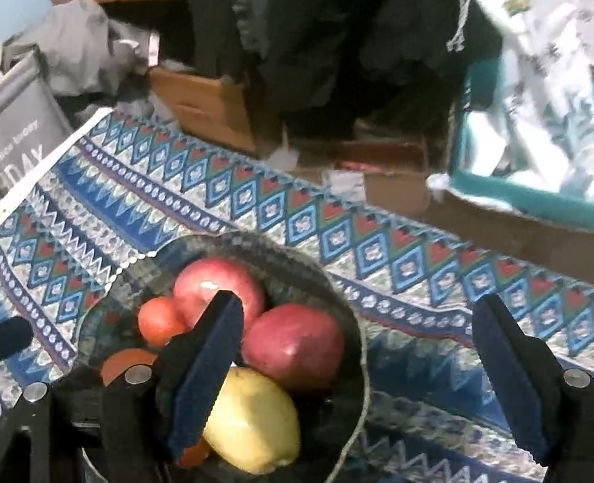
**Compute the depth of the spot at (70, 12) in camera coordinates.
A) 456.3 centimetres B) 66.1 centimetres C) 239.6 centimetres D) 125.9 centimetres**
B

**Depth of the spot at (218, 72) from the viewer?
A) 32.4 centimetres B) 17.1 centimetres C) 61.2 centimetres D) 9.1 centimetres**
C

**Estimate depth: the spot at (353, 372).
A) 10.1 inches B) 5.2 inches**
A

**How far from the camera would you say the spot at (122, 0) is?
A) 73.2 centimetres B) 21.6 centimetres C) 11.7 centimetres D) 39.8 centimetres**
A

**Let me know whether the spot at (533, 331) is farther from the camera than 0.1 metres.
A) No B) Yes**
B

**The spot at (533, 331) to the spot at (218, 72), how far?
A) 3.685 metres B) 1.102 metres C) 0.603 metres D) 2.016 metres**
C

